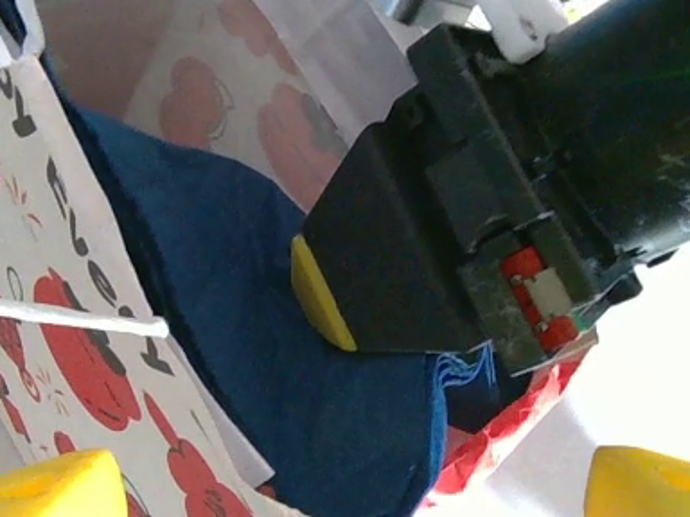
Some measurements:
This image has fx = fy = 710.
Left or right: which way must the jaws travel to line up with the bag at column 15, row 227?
Left!
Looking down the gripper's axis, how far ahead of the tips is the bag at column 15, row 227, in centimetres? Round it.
About 13 cm.
